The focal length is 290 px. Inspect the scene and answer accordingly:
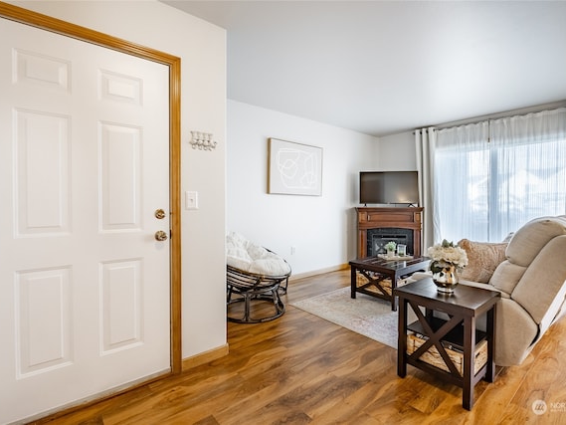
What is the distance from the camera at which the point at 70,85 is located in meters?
1.57

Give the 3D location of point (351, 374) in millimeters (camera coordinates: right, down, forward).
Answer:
(463, 1090, 1930)

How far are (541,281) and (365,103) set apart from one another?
2.83 m

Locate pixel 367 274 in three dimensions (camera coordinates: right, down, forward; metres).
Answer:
(1.00, 0.72, 3.37)

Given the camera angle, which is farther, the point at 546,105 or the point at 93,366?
the point at 546,105

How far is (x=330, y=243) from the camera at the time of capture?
487 centimetres

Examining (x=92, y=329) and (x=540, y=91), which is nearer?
(x=92, y=329)

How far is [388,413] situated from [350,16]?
8.20 feet

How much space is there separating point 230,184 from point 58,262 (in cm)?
228

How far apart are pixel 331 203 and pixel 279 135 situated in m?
1.50

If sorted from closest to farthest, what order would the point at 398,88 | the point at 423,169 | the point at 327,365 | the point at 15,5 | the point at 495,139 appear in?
the point at 15,5
the point at 327,365
the point at 398,88
the point at 495,139
the point at 423,169

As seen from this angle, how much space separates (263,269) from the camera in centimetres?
274

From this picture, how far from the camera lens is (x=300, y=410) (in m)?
1.59

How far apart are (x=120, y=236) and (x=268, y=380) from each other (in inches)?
50.8

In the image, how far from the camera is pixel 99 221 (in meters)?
1.67

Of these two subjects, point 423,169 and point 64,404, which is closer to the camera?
point 64,404

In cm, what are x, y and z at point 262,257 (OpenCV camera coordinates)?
(-24, 51, 329)

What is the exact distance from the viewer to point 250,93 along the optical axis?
3430 mm

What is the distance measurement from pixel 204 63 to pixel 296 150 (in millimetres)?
2436

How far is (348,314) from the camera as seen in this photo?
2.95 meters

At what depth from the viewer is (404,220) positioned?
15.5 feet

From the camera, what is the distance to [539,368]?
1977mm

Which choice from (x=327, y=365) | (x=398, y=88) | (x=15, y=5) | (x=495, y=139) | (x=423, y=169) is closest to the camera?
(x=15, y=5)
